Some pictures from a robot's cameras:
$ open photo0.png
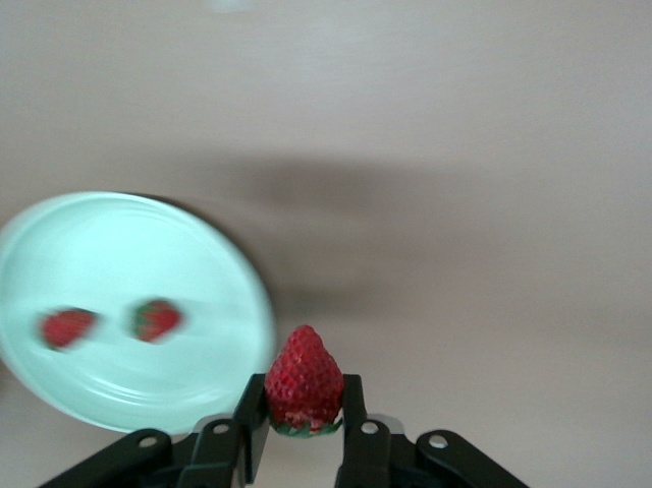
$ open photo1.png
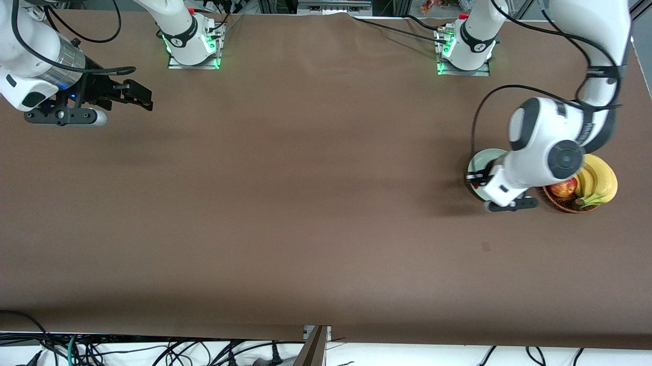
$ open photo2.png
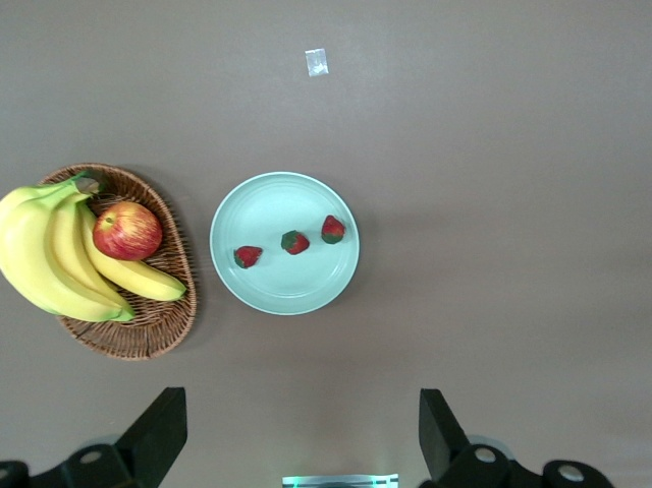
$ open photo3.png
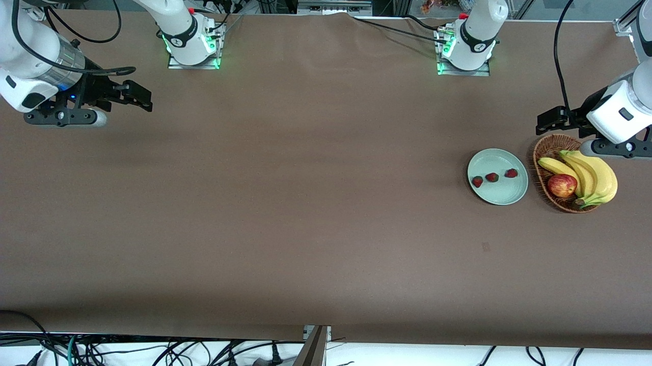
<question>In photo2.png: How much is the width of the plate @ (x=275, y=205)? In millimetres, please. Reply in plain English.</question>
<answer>200 mm, roughly.</answer>
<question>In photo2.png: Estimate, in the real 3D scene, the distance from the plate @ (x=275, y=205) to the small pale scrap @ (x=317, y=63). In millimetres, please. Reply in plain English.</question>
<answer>Best guess: 185 mm.</answer>
